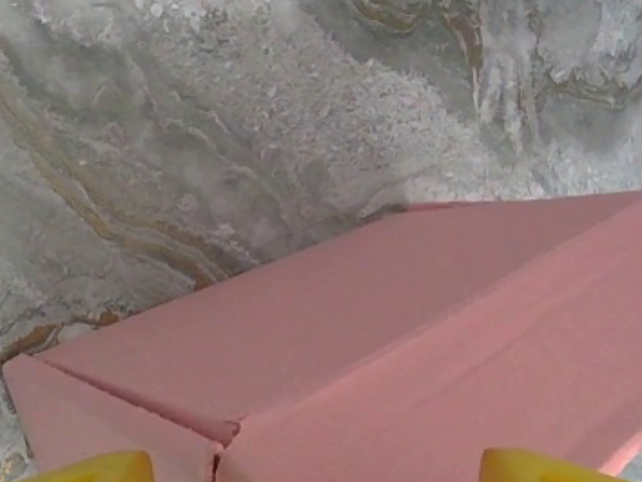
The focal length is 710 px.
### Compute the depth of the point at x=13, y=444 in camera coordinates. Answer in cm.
18.3

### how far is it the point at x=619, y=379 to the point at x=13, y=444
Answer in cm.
14.7

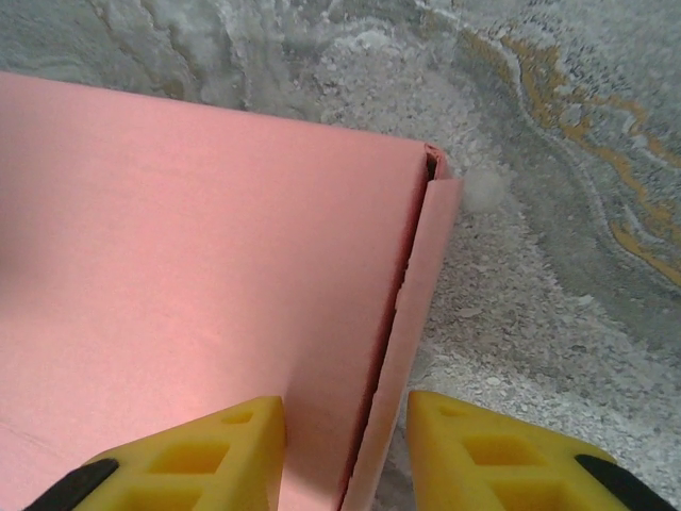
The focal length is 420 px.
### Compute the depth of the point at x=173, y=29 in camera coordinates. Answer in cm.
14.8

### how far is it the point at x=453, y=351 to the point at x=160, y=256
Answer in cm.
8.5

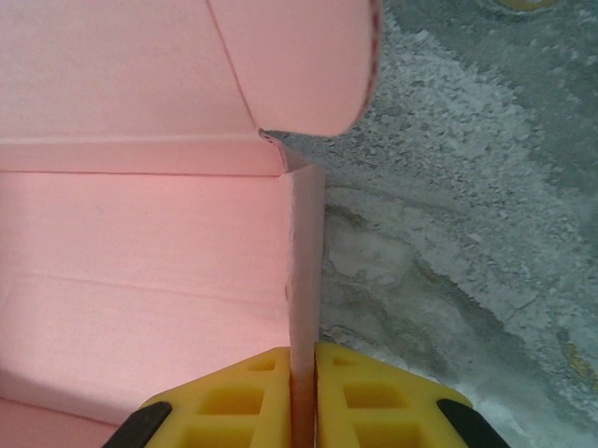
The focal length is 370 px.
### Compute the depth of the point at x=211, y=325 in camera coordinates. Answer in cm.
11.9

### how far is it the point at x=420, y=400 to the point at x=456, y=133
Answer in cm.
7.1

